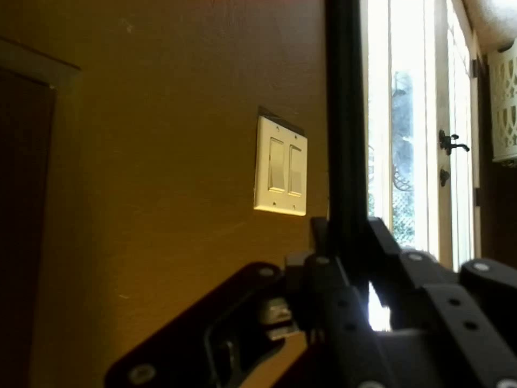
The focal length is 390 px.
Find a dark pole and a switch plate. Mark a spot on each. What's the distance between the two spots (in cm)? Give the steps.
Dark pole: at (348, 222), depth ≈ 15.0 cm
Switch plate: at (281, 152), depth ≈ 52.5 cm
Gap across the image ≈ 7.1 cm
Depth gap = 52.5 - 15.0 = 37.5 cm
Straight-line distance = √(gap across the image² + depth gap²) = √(7.1² + 37.5²) = 38.2 cm
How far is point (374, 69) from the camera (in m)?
0.926
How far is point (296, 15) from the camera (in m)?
0.551
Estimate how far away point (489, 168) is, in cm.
258.8
